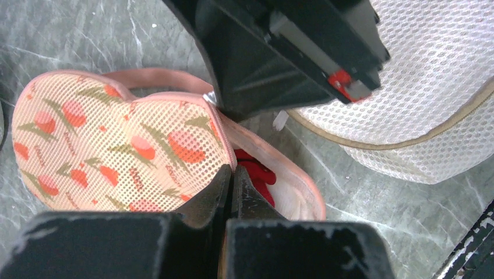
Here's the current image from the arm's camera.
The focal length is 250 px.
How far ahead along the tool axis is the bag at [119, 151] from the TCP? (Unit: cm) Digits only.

3.0

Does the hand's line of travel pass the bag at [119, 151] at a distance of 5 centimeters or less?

no

